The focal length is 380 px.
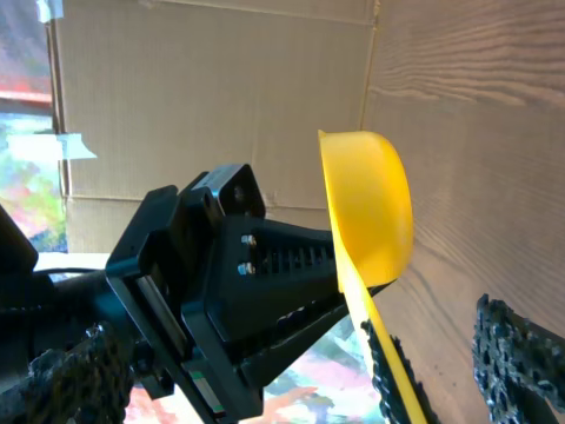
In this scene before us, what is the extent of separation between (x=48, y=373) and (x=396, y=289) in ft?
1.88

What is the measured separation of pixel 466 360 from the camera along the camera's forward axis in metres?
0.41

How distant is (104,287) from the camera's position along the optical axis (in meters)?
0.16

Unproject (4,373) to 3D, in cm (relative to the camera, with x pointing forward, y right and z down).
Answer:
(15.6, -11.4, 6.6)

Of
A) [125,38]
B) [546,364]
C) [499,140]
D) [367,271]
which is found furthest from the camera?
[125,38]

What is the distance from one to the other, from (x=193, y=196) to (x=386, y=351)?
0.12 m

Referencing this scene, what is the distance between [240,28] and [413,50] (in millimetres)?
325

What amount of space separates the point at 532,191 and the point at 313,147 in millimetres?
503

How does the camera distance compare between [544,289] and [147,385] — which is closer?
[147,385]

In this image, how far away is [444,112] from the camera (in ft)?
1.56

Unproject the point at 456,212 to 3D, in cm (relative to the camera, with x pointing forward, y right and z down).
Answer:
(44.4, 20.3, 0.1)

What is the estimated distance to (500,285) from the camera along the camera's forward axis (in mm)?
363

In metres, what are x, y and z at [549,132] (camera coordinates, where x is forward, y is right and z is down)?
(0.315, 0.223, -0.066)

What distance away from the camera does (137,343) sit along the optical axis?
15.2cm

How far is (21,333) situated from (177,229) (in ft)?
0.26

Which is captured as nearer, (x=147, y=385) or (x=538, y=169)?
(x=147, y=385)

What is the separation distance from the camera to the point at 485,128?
39.8cm

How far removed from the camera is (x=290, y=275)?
5.93 inches

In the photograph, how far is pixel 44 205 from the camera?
2.554 feet

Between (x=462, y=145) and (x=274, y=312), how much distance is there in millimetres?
379

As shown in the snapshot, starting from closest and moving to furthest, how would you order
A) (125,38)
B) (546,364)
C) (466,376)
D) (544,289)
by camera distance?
1. (546,364)
2. (544,289)
3. (466,376)
4. (125,38)

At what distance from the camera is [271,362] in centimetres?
14.9

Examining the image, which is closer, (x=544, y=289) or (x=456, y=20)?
(x=544, y=289)
